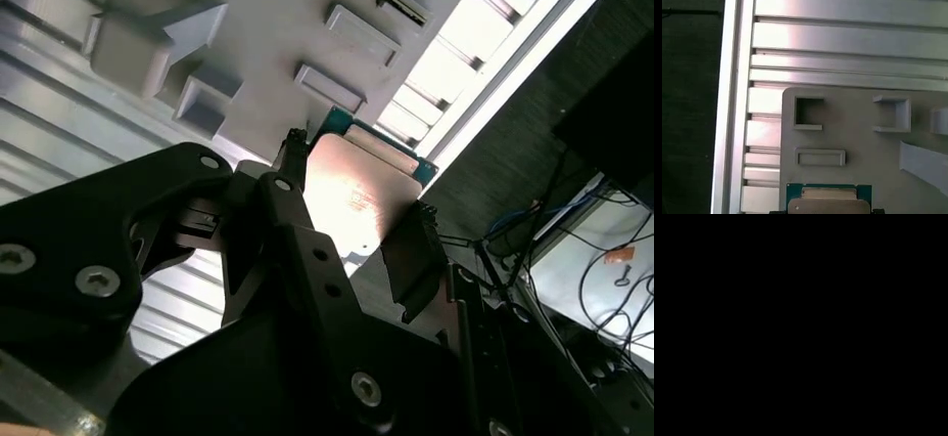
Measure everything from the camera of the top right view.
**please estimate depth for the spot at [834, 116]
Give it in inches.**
13.7 in.

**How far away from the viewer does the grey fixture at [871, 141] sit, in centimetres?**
34.6 cm.

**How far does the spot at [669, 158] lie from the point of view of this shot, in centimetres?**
120.6 cm.

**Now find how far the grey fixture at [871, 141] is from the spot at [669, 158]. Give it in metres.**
1.080 m.

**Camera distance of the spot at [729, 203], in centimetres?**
35.7 cm.

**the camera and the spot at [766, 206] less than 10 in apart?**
No.

